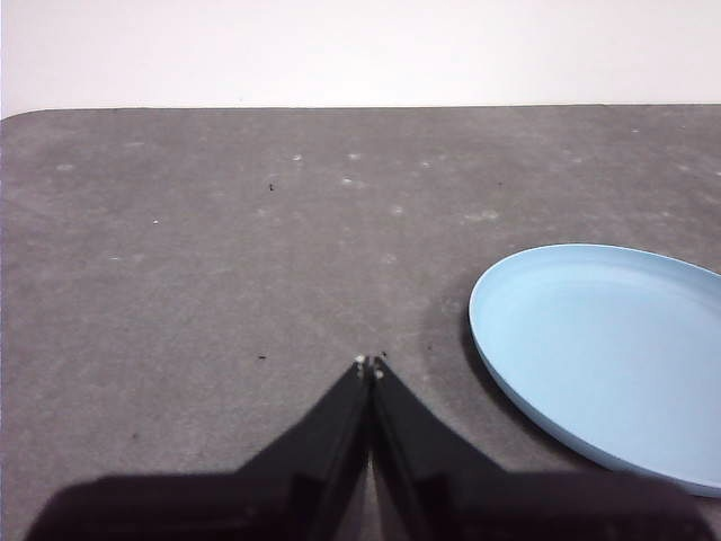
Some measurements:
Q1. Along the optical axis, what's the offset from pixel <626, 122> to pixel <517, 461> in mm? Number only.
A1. -469

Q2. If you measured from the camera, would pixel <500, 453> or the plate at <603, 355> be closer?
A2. pixel <500, 453>

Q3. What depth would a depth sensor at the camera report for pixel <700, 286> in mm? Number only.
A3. 351

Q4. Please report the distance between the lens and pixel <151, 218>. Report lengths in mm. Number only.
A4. 433

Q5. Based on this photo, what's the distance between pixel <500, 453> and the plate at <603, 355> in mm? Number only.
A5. 102

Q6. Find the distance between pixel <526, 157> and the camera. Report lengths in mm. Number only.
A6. 589

